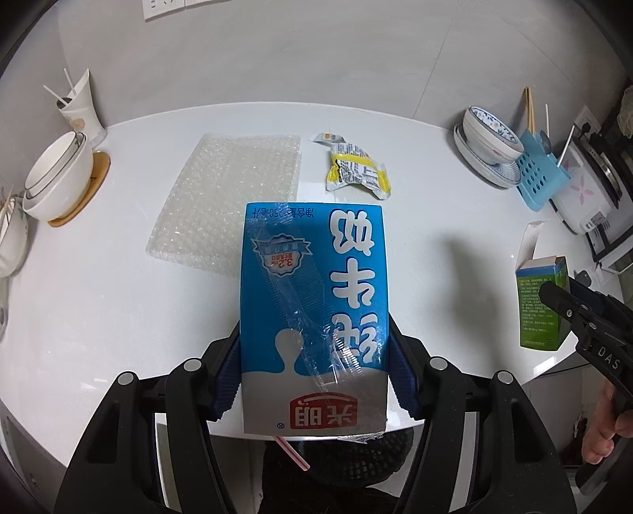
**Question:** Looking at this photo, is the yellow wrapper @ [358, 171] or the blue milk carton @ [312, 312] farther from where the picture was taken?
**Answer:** yellow wrapper

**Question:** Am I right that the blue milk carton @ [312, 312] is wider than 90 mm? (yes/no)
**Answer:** No.

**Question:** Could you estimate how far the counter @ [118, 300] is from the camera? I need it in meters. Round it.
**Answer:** 0.22

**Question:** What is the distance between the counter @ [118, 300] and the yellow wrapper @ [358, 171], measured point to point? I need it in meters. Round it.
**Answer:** 0.35

